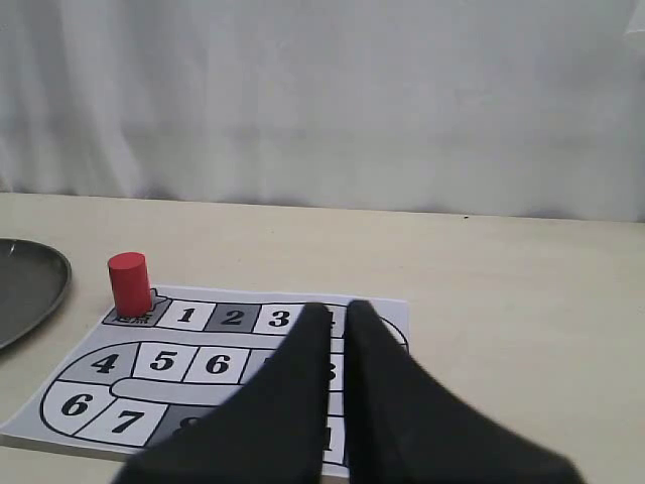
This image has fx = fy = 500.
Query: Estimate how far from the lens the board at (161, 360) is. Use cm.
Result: I'd estimate 43.1 cm.
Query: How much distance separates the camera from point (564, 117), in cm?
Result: Somewhere near 64.5 cm.
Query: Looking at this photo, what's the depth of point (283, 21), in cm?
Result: It's roughly 62.6 cm from the lens.
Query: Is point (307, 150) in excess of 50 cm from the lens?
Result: Yes.
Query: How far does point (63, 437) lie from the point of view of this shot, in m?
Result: Depth: 0.357 m.
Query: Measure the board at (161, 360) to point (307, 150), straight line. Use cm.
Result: About 36.7 cm.
